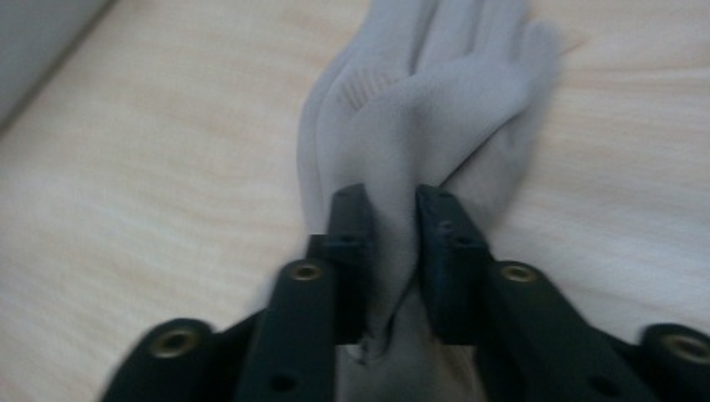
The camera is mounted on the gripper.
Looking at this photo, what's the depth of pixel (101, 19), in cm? 23.4
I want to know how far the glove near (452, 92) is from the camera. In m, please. 0.099
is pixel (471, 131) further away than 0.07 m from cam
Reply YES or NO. YES.
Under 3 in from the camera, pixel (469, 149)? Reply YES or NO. NO.
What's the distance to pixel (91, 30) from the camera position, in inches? 9.1
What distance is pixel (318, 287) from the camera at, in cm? 6.1
